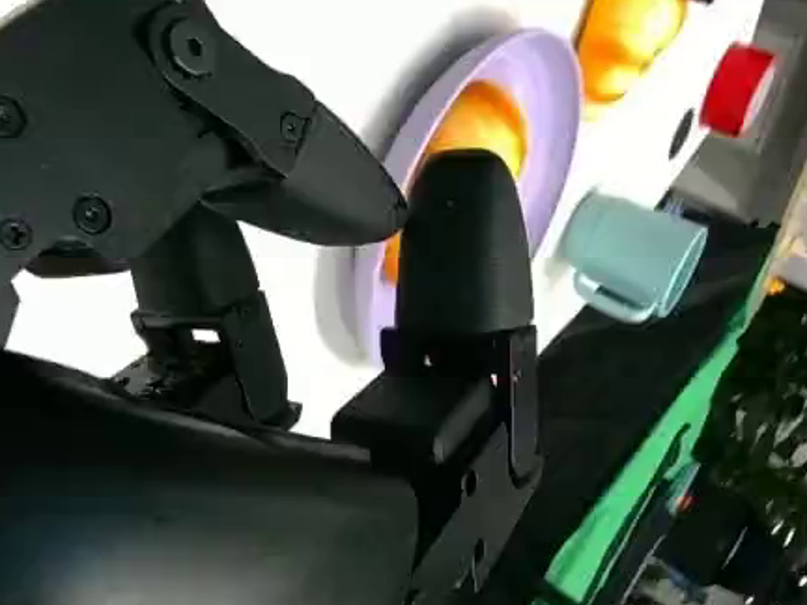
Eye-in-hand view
1. When the mug is dragged toward the photo's centre, which side of it leads, right or left?
Left
2. Which direction, right or left, would you tug the mug to get it nearer the middle of the image?
Left
